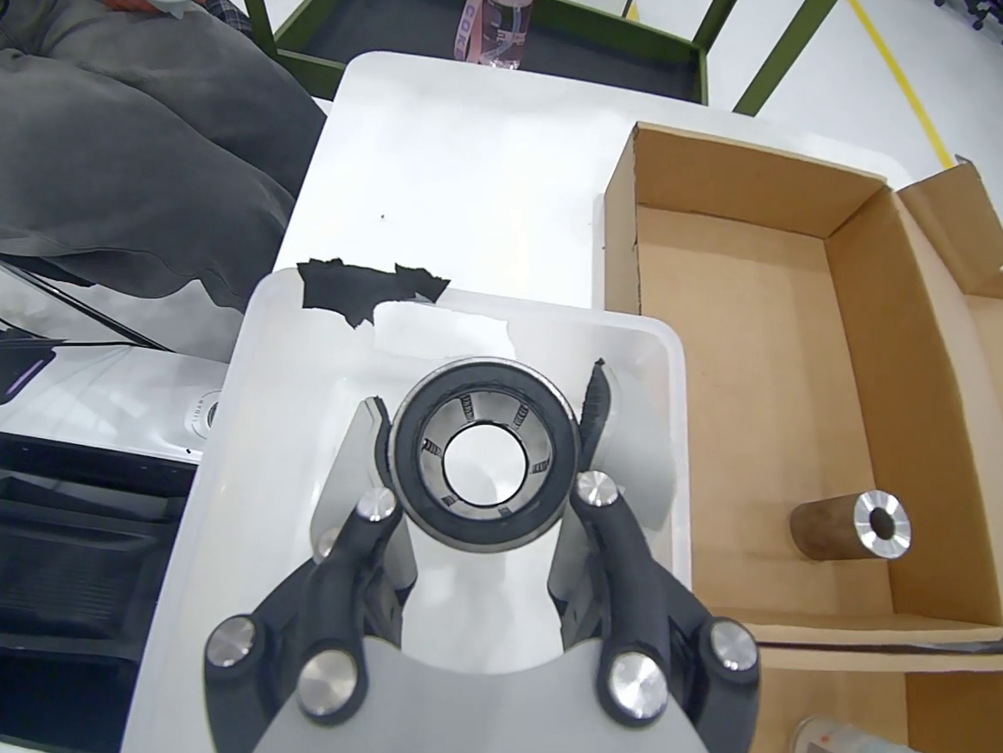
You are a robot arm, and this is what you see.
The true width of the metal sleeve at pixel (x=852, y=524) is 3.8 cm.
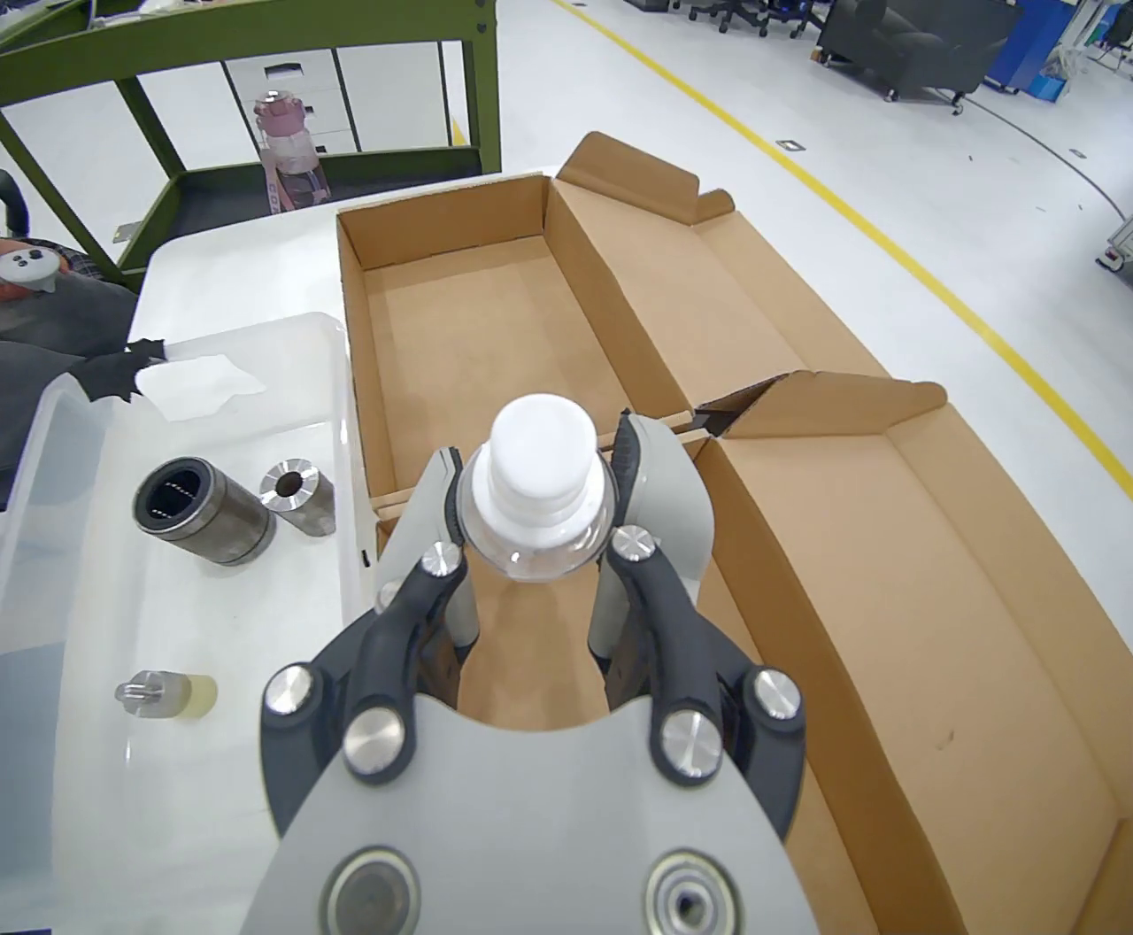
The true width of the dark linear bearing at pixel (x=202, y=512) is 5.3 cm.
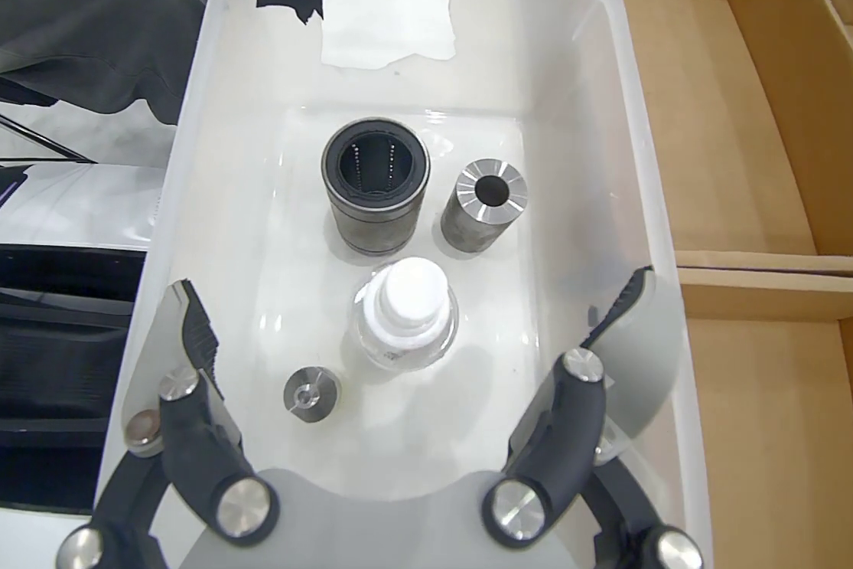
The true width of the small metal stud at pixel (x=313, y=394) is 2.5 cm.
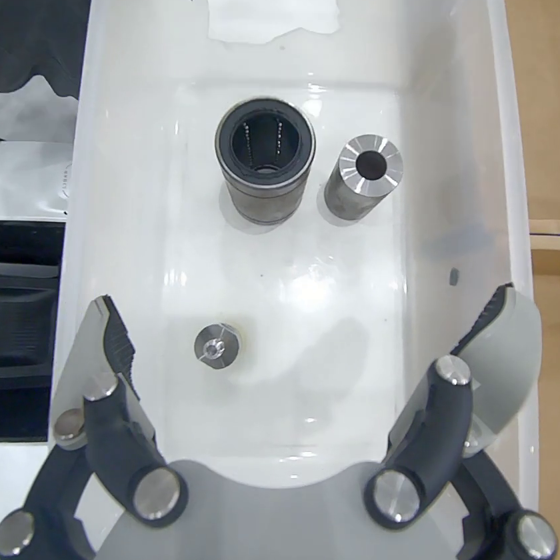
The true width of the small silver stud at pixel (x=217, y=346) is 2.4 cm.
